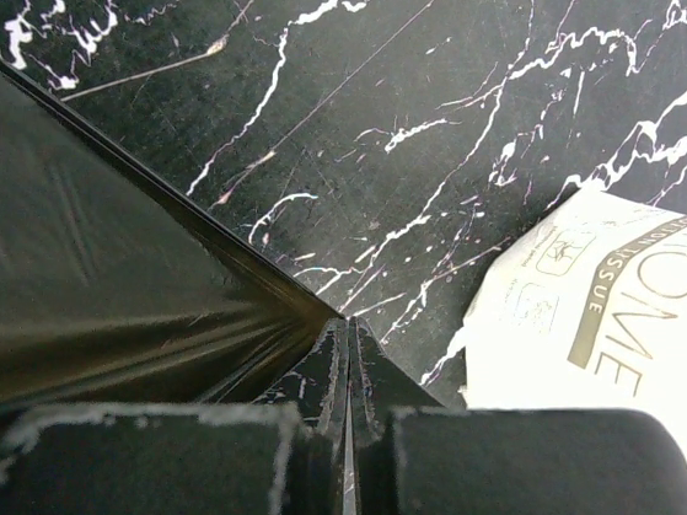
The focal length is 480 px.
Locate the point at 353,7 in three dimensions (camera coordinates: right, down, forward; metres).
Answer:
(0.003, -0.077, 0.150)

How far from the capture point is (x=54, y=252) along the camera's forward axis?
13.2 cm

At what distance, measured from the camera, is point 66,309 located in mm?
137

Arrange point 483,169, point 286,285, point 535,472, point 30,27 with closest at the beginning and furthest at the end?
point 535,472 → point 30,27 → point 286,285 → point 483,169

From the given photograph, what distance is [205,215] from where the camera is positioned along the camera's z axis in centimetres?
14.9

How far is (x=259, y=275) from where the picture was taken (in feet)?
0.544

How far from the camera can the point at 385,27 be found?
15.7cm

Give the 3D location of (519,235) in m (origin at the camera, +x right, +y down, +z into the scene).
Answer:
(0.081, -0.010, 0.218)

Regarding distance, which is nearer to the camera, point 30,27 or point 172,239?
point 30,27

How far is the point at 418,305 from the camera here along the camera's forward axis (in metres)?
0.202

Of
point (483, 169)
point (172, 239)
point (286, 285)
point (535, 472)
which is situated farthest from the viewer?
point (483, 169)

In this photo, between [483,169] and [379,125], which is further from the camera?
[483,169]

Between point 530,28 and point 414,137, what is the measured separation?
6.5 cm

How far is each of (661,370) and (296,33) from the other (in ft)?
0.497

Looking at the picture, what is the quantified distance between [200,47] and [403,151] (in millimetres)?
76

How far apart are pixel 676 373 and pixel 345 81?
5.40 inches

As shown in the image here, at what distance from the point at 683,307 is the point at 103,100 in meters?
0.180

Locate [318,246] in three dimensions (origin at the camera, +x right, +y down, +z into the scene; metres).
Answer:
(-0.009, -0.004, 0.170)

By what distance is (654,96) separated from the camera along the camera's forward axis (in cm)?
23.4

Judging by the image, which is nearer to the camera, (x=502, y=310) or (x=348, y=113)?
(x=348, y=113)

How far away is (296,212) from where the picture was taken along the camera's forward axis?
16.2 centimetres

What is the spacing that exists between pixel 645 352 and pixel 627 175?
0.424ft

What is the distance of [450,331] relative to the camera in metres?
0.216
